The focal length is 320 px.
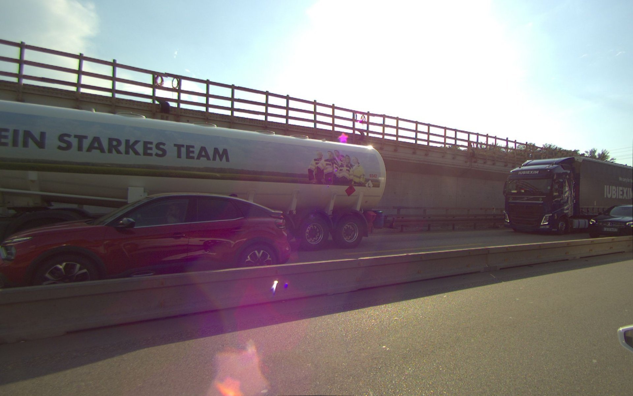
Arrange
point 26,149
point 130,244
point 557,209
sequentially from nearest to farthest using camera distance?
point 130,244, point 26,149, point 557,209

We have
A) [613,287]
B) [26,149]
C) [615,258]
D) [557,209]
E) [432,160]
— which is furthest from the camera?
[432,160]

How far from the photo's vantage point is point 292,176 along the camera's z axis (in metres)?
9.23

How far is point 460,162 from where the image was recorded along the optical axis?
75.6 feet

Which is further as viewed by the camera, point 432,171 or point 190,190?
point 432,171

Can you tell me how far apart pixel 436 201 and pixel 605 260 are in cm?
1466

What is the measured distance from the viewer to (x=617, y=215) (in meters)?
15.1

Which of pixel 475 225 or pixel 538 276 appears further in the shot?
pixel 475 225

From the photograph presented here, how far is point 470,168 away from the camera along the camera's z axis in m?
24.0

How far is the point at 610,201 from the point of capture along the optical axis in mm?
20200

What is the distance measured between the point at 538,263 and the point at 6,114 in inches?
479

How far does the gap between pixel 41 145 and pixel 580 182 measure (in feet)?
75.7

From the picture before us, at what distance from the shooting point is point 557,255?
9037 mm

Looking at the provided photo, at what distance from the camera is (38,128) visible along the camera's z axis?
653 centimetres

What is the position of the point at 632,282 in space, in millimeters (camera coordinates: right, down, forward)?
(5999, 1518, 6214)

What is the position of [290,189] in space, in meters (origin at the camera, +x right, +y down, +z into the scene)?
(-0.83, -0.30, 9.38)

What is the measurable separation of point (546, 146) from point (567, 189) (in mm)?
14453

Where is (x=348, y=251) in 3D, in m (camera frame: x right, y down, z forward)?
(0.84, 1.37, 9.08)

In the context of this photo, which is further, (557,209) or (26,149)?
(557,209)

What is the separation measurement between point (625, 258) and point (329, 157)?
8.78m

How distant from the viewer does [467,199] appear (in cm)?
2501

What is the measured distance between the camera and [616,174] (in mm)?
20553

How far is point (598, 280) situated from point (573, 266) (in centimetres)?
152
